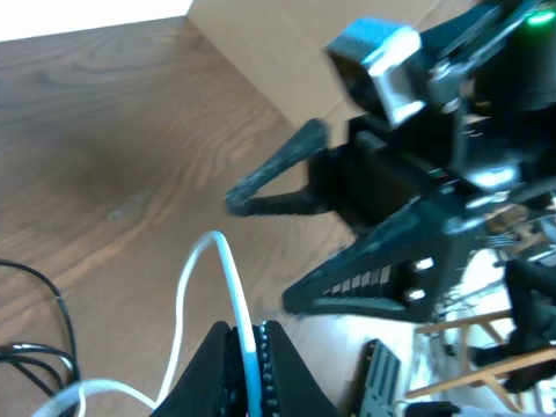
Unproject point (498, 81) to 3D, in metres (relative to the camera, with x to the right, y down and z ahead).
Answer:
(0.115, -0.067, 0.206)

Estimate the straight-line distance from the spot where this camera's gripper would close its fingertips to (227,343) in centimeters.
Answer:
1.7

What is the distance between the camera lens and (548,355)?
5.274 ft

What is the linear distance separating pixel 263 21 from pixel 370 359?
0.71m

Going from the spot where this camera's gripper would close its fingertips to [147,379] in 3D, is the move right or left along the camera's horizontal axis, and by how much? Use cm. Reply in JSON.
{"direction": "left", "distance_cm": 13.4}

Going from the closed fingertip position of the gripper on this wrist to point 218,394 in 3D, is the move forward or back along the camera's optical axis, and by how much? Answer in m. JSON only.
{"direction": "back", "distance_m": 0.034}

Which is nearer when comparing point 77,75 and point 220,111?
point 77,75

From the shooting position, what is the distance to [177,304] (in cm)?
47.2

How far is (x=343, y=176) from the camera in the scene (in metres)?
0.25

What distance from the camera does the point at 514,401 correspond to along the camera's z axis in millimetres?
1797

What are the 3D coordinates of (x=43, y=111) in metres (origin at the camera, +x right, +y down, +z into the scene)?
(-0.326, -0.135, 0.494)

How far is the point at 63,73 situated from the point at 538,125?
60.3cm

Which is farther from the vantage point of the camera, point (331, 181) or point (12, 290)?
point (12, 290)

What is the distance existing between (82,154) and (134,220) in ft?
0.39

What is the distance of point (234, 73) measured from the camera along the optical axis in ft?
2.88

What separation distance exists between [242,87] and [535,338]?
5.275ft

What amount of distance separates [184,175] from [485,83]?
469mm

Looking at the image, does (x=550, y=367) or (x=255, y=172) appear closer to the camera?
(x=255, y=172)

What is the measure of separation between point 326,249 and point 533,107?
0.54m

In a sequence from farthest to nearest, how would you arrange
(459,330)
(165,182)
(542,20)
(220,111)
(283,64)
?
(459,330) → (283,64) → (220,111) → (165,182) → (542,20)

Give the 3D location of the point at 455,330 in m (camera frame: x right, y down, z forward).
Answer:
(0.953, 0.659, 2.102)

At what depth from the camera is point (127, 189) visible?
1.693ft

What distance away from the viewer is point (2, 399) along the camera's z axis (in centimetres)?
31.2

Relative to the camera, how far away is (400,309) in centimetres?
18.8

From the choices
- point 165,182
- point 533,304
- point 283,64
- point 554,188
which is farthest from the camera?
point 533,304

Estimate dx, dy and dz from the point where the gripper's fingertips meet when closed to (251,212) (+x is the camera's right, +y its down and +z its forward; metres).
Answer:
(-0.008, -0.031, 0.144)

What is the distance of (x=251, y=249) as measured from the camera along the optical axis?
1.985 ft
